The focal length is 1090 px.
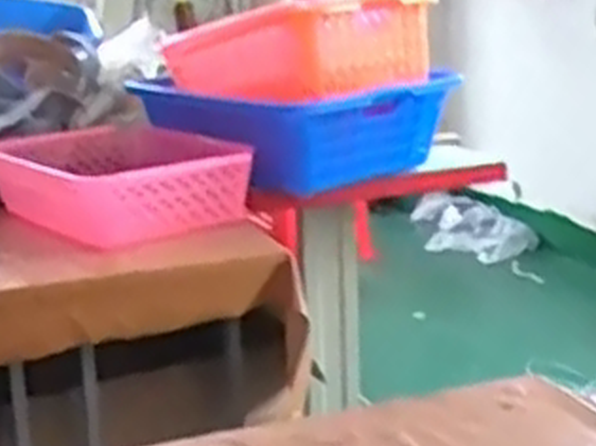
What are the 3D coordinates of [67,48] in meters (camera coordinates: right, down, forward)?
(-0.427, -0.324, 2.061)

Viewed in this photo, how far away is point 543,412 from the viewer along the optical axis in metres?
1.04

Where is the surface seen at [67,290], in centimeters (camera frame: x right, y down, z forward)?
(-30.4, 8.9, 145.4)

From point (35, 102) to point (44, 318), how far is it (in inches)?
22.23

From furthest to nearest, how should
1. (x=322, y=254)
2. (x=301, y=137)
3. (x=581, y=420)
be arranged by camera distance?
(x=322, y=254) > (x=301, y=137) > (x=581, y=420)

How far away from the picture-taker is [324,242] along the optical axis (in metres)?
1.93

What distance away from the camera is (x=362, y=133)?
1708 millimetres

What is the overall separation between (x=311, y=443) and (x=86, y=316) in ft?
1.80

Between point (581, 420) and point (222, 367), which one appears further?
point (222, 367)

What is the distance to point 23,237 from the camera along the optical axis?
1.57 meters

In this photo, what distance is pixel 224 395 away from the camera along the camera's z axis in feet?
5.70

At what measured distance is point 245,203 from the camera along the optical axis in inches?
66.71

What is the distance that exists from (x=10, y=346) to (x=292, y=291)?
397 millimetres

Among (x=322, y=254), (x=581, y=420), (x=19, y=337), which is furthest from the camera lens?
(x=322, y=254)

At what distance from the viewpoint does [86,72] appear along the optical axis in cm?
198.7

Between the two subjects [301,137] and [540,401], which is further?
[301,137]

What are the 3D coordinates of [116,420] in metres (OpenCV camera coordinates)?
(-0.287, 0.313, 1.733)

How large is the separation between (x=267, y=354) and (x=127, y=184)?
33.0 cm

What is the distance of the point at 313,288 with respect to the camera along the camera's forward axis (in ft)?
6.45

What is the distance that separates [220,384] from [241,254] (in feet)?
0.95

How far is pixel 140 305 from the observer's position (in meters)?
1.49

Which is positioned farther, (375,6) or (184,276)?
(375,6)

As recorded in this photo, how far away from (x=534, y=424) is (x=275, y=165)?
0.76m
